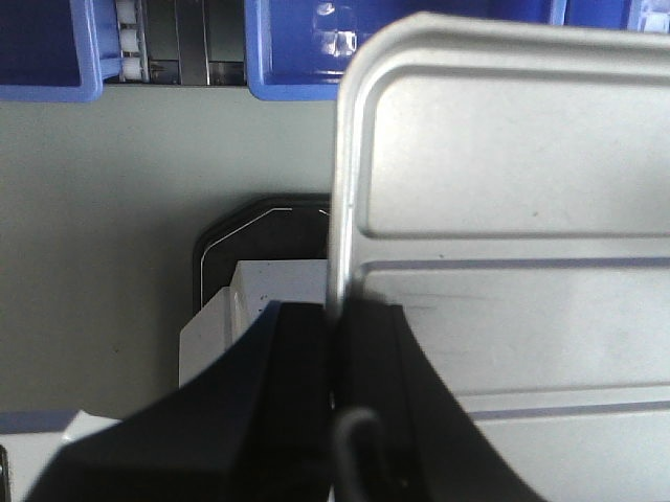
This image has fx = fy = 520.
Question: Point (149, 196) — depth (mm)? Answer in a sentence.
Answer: The camera is separated from point (149, 196) by 938 millimeters.

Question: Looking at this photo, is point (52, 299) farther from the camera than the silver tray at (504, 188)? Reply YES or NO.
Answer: YES

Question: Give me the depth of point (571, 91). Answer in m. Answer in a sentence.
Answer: The camera sees point (571, 91) at a depth of 0.13 meters.

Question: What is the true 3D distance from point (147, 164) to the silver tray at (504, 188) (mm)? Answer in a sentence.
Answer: Measured in 3D, the distance from point (147, 164) to the silver tray at (504, 188) is 888 millimeters.

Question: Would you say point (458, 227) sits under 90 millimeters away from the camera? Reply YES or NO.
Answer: NO

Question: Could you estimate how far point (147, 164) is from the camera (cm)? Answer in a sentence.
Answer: The distance between the lens and point (147, 164) is 94 centimeters.

